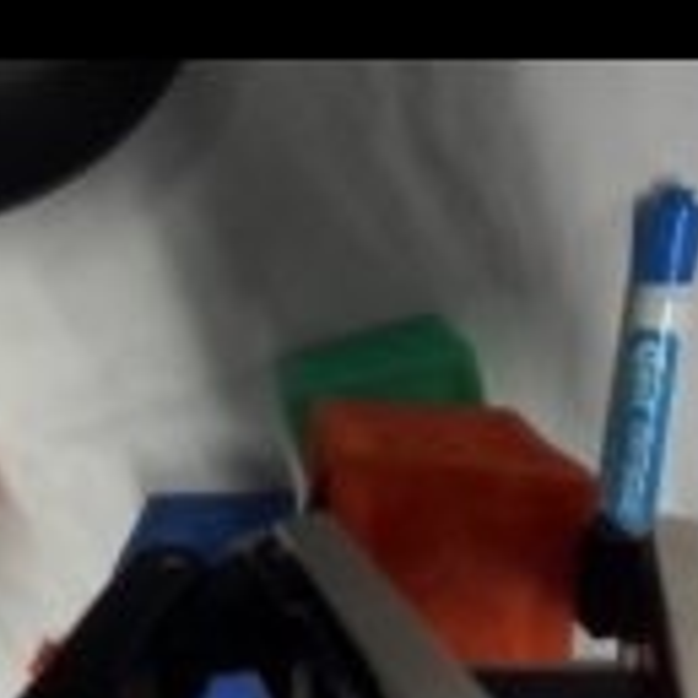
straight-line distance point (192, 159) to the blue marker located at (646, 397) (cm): 16.6
